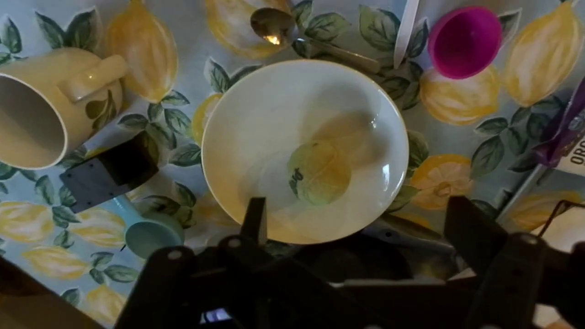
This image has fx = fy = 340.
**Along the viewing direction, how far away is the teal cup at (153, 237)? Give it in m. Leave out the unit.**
0.41

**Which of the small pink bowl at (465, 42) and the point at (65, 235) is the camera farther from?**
point at (65, 235)

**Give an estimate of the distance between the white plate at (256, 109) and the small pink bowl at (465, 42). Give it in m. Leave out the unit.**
0.20

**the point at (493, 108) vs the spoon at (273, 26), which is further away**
point at (493, 108)

